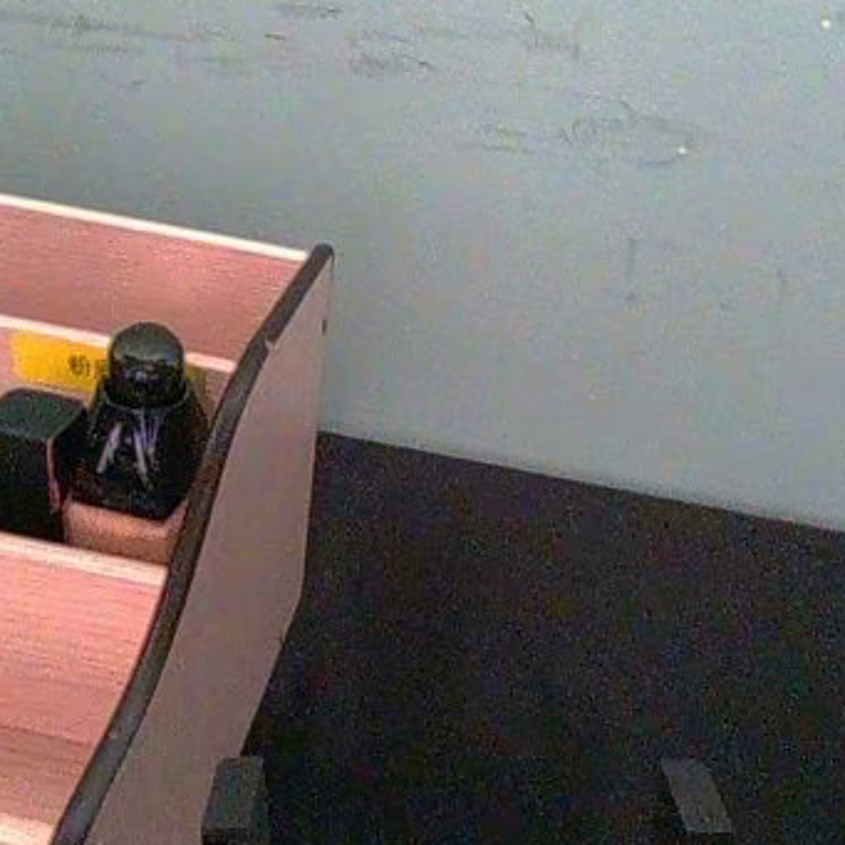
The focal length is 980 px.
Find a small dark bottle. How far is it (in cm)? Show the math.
Location: (144, 417)
Edges: (128, 511), (169, 329)
Size in the image = √((169 - 128)² + (511 - 329)²) = 187 px
Physical size ≈ 4.2 cm
Depth = focal length × physical size / size in the image = 980 × 4.2 / 187 = 22.0 cm
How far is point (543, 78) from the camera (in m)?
0.365
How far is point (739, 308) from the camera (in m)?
0.404
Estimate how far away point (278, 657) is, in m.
0.340
